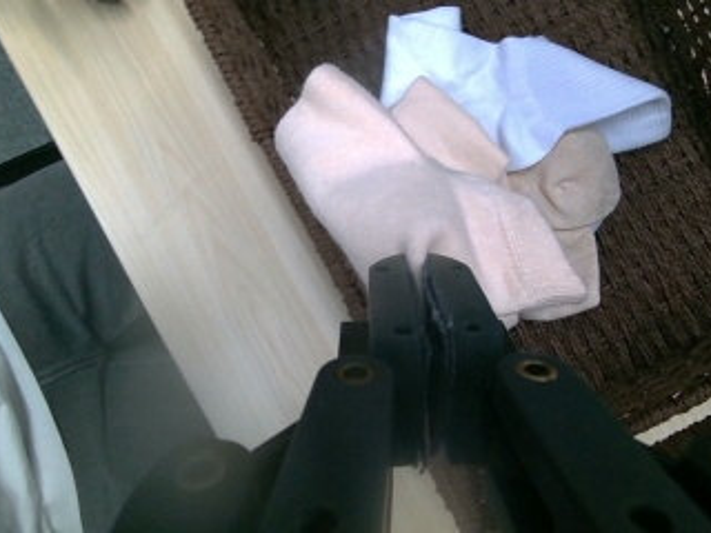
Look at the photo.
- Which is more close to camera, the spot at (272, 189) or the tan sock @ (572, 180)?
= tan sock @ (572, 180)
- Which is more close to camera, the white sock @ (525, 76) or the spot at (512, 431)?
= spot at (512, 431)
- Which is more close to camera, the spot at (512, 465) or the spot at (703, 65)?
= spot at (512, 465)
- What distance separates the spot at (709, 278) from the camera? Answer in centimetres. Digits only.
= 31.2
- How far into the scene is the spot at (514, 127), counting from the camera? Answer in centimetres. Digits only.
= 30.2
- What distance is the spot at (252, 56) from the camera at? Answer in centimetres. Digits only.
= 27.8
